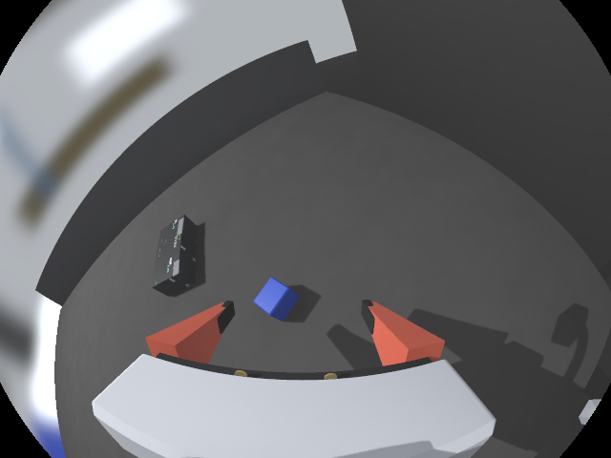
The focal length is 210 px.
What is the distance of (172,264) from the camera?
265 mm

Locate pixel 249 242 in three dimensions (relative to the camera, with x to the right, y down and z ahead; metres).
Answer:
(-0.077, 0.019, 0.288)

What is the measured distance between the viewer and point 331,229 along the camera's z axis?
0.842 ft

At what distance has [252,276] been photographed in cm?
25.4

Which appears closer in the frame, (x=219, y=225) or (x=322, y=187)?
(x=322, y=187)

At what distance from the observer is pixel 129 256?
1.314 feet

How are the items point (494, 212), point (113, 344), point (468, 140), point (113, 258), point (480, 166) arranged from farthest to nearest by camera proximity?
point (113, 258) > point (468, 140) > point (113, 344) > point (480, 166) > point (494, 212)

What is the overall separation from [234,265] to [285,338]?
0.407ft

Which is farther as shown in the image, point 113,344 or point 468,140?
point 468,140

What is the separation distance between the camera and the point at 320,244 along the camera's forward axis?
25.0 centimetres

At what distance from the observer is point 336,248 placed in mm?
240

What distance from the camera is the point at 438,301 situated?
167 mm

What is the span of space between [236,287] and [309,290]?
98 millimetres

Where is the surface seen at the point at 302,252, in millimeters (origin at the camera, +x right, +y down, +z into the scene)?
(-4, 28, 252)

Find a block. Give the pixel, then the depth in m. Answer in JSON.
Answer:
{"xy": [276, 299], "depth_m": 0.193}

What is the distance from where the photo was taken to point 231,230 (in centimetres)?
31.5

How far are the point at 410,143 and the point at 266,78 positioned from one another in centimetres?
42.5

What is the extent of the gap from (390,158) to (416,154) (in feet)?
0.14
